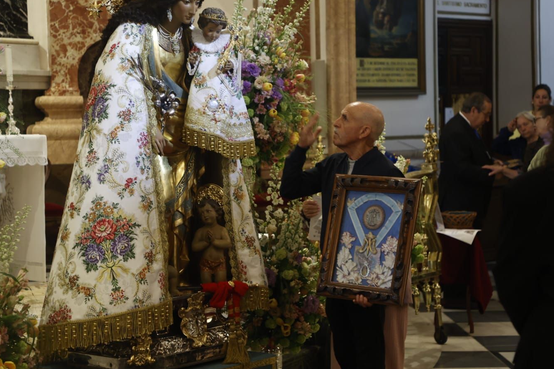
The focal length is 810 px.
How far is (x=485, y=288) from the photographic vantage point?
6449 millimetres

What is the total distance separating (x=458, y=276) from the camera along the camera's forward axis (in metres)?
6.50

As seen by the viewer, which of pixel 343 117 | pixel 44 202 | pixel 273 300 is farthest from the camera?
pixel 44 202

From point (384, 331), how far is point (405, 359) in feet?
6.91

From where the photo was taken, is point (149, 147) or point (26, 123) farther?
point (26, 123)

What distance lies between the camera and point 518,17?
1171 centimetres

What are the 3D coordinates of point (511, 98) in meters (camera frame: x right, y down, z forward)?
(3.52, -1.29, 12.09)

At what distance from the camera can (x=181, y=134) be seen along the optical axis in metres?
3.91

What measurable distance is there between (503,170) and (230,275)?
378 cm

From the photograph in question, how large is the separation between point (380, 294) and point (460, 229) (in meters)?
3.38

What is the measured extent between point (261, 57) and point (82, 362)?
6.34 ft

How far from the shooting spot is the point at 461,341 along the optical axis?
20.2 feet

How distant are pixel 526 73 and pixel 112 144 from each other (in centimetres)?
929

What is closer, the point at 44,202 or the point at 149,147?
the point at 149,147

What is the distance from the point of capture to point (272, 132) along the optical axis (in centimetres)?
465

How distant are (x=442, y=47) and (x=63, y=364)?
362 inches

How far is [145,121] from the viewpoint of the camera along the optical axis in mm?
3671

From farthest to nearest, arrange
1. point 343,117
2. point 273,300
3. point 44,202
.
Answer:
1. point 44,202
2. point 273,300
3. point 343,117

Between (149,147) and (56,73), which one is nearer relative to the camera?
(149,147)

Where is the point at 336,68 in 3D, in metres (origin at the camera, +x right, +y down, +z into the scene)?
(0.60, -1.17, 8.11)

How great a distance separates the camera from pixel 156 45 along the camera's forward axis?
12.5 feet

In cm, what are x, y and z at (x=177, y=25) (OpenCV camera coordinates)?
(-49, -78, 392)

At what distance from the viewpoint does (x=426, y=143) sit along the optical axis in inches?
241
